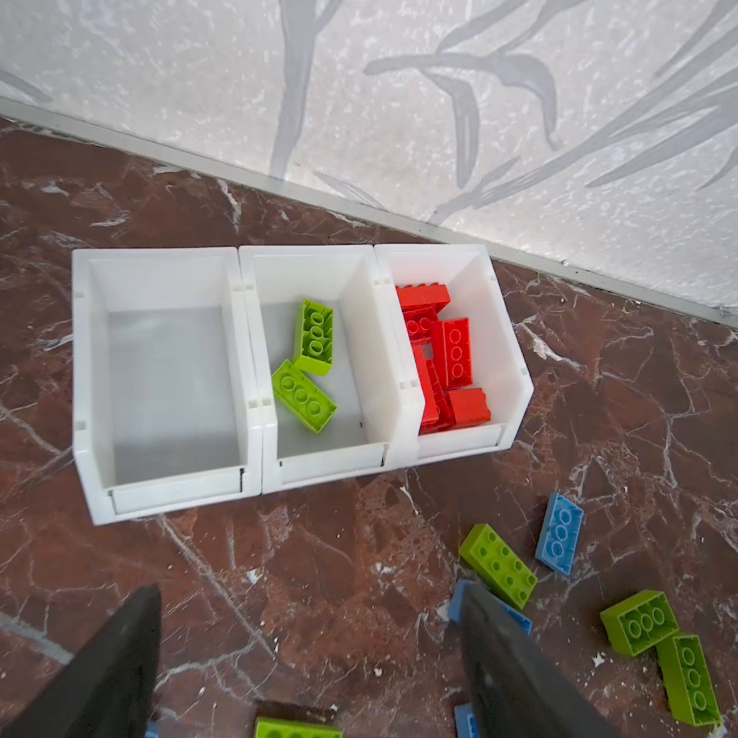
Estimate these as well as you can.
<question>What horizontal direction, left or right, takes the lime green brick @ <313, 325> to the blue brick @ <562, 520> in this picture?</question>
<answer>right</answer>
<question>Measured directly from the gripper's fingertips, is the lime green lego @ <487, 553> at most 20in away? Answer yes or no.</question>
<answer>yes</answer>
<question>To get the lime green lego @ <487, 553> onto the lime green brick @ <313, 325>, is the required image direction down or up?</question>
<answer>up</answer>
